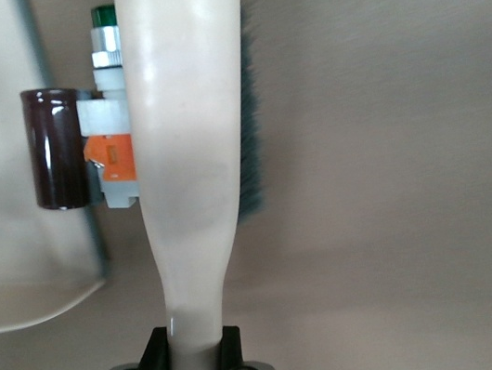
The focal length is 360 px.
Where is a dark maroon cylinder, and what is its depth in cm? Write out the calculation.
Pixel: (55, 141)
Edges: (48, 89), (62, 208)
Size in the image = √((62 - 48)² + (208 - 89)²) = 120 px
Real size ≈ 4.9 cm
Distance = focal length · real size / size in the image = 360 · 4.9 / 120 = 14.7 cm
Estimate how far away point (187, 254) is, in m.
0.13
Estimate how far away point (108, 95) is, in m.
0.14
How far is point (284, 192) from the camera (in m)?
0.17
